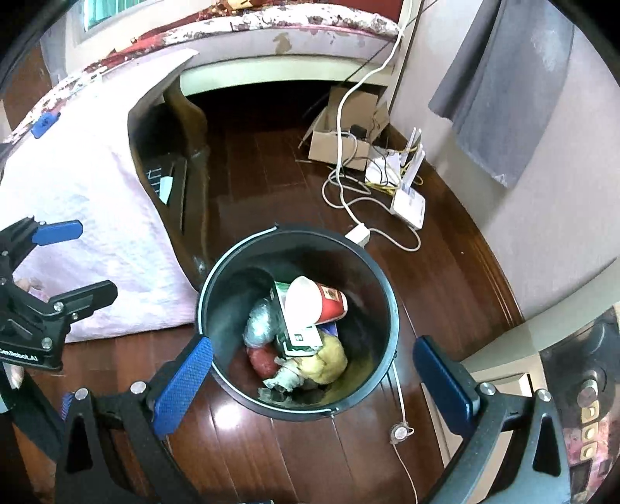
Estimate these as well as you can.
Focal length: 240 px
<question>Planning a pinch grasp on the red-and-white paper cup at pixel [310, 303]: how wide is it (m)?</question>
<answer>0.065</answer>
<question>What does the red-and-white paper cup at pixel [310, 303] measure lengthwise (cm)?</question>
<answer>9.5</answer>
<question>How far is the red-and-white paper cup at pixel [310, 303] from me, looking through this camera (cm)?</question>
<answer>33.9</answer>
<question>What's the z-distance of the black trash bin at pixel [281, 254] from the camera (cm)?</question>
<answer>35.7</answer>
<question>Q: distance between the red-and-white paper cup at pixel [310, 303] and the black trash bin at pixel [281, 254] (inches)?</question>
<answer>3.4</answer>
